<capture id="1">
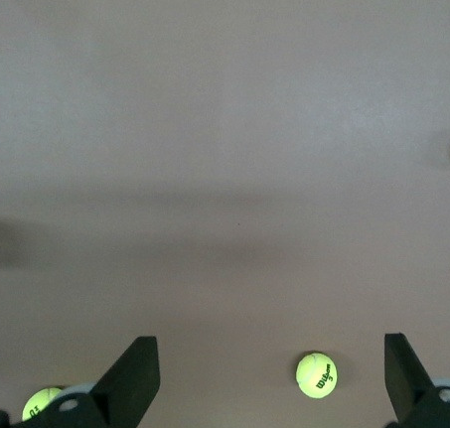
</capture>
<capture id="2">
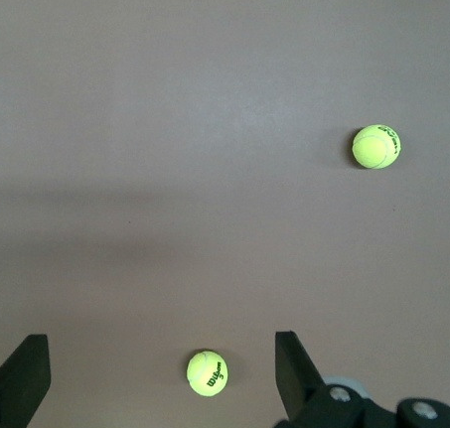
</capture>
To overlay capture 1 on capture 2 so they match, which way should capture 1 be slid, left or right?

Left

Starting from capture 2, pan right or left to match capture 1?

Left

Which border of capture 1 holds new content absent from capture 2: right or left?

Left

